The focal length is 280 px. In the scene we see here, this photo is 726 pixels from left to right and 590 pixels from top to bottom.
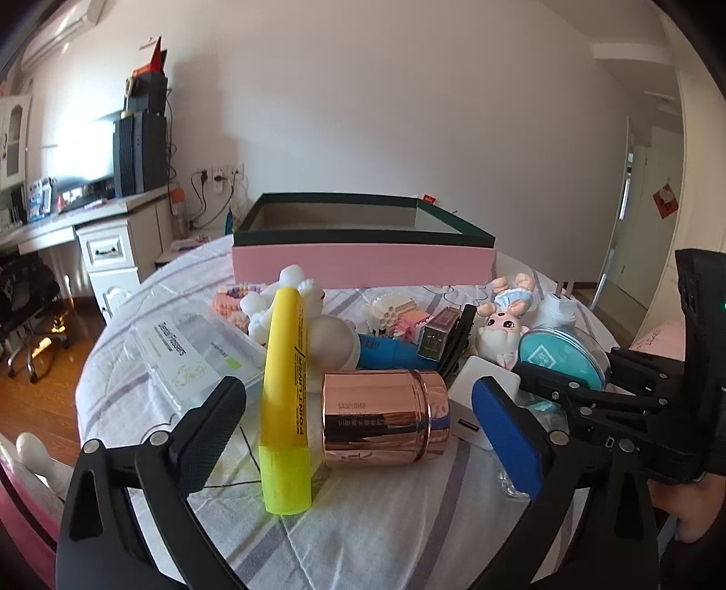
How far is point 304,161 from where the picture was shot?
1302 millimetres

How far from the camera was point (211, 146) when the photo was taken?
113.8cm

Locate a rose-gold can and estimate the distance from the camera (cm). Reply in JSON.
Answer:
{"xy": [386, 418], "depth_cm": 10.3}

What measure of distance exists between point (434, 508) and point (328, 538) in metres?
0.05

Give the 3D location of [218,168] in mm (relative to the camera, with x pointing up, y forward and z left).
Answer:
(670, 1204, 709)

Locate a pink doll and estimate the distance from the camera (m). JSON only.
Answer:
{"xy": [504, 327], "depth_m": 0.174}

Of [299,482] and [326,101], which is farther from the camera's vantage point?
[326,101]

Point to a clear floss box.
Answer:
[195,354]

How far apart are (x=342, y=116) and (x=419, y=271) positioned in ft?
4.33

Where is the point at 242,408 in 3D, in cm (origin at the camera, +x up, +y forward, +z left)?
(-4.4, 10.1, 4.6)

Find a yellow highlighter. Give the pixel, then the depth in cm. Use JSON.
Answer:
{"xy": [286, 400], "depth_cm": 10.4}

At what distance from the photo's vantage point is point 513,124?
55.16 inches

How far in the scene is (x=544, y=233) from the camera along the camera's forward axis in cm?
187.5

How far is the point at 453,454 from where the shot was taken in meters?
0.12

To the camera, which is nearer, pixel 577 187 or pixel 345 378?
pixel 345 378

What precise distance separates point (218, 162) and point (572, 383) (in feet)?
5.08

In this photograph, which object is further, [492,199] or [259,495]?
[492,199]

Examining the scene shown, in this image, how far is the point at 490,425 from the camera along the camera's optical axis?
0.09 m

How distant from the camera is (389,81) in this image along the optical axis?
1.17 metres

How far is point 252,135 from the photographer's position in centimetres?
116.9

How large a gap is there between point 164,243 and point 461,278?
4.269 ft

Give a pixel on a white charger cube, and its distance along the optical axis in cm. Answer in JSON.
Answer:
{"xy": [465, 396], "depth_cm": 13.3}

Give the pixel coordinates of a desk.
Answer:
(91, 218)
